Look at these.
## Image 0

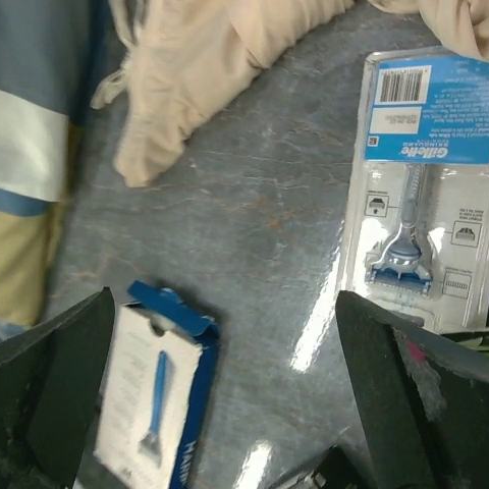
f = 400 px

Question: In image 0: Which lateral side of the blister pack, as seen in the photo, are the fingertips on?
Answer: Left.

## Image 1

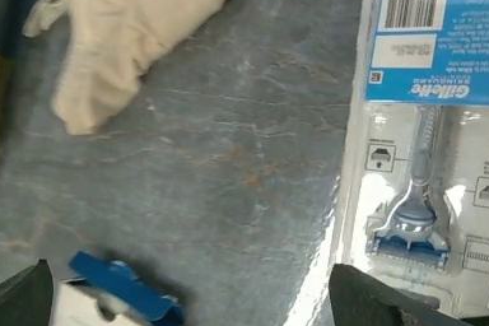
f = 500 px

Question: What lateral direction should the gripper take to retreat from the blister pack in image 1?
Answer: Left.

